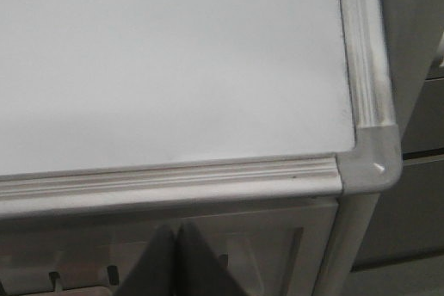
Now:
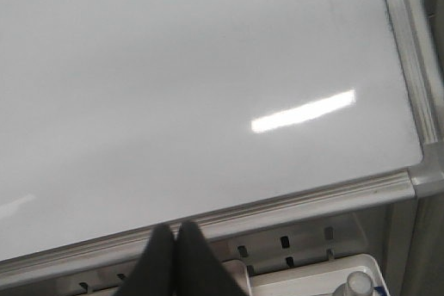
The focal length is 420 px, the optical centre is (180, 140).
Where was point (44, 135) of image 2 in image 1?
out of view
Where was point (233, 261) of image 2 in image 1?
[97, 287]
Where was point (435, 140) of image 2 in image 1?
[372, 124]
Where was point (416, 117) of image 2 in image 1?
[353, 92]
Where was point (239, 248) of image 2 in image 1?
[109, 269]
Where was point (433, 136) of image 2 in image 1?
[369, 118]
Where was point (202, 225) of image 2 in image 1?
[55, 192]
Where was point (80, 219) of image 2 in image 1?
out of view
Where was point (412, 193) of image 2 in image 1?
[339, 185]
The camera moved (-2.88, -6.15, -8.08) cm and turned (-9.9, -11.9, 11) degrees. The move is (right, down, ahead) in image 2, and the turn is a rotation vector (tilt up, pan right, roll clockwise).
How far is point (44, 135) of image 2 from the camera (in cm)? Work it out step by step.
In image 1: out of view, so can't triangulate
Depth by eye: about 29.7 cm
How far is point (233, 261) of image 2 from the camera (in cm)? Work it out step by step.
In image 1: (97, 287)
Lens distortion: small
Corrected for the turn = (97, 287) rotated by (9.9, 11.9, -11) degrees = (208, 212)
Shift in y = 212 - 261 = -49 px
Pixels from centre = 212 - 140 = 72 px
Depth = (focal length * move down - pixels from centre * move ahead) / shift = (420 * (-6.15) - 72 * (-8.08)) / (-49) = (-2583 - (-581.76)) / (-49) = -2001.24 / (-49) = 40.8 cm
